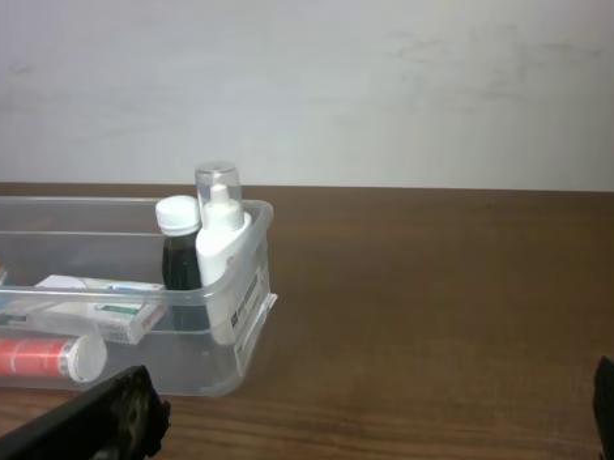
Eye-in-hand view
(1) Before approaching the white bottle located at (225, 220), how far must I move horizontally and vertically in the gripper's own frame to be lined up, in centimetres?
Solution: Left: 9.9 cm, then down: 5.0 cm.
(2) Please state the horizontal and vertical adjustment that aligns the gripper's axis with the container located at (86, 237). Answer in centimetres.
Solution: Left: 25.1 cm, then down: 9.3 cm.
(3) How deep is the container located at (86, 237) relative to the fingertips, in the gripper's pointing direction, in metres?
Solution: 0.278 m.
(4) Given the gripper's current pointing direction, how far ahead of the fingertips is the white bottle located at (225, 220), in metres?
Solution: 0.218 m.
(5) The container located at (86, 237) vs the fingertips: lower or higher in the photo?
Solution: Higher.
